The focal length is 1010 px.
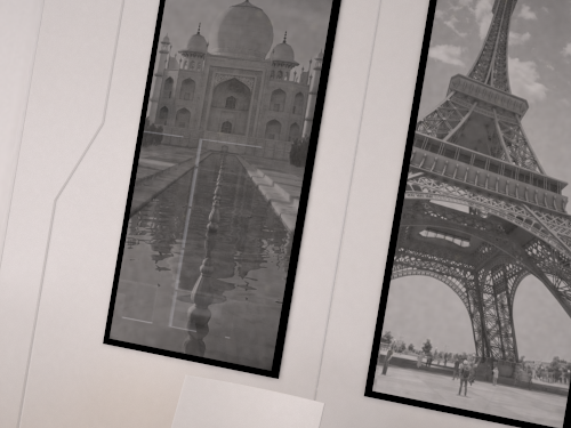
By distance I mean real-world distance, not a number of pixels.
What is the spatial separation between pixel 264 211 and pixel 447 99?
852 millimetres

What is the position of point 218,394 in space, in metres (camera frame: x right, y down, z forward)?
(-0.22, 0.59, 3.28)

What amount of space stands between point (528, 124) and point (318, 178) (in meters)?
0.84

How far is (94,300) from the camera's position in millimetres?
4320

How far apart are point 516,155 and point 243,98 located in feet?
3.70

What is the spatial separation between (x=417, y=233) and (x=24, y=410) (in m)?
1.87

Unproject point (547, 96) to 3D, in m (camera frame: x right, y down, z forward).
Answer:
(1.00, -0.45, 3.91)

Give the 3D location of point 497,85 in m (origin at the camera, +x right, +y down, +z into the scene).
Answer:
(0.82, -0.50, 3.96)

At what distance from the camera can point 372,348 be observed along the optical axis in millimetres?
4001

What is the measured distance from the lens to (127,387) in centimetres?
425

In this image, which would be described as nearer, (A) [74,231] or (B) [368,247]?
(B) [368,247]

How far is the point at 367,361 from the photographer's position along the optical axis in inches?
158

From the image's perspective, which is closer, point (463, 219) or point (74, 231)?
point (463, 219)

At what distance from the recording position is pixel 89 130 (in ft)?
14.4

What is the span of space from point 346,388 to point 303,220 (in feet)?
2.28

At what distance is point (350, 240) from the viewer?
407 cm

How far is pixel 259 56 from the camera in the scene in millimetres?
4211

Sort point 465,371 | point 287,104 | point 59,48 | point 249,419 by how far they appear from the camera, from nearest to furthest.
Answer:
1. point 249,419
2. point 465,371
3. point 287,104
4. point 59,48

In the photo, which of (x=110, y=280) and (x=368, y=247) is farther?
(x=110, y=280)

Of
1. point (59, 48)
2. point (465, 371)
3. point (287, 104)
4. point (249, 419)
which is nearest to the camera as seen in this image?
point (249, 419)

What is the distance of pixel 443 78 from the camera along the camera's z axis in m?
4.01

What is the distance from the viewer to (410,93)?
4.06 m

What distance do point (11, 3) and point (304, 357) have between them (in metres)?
2.17
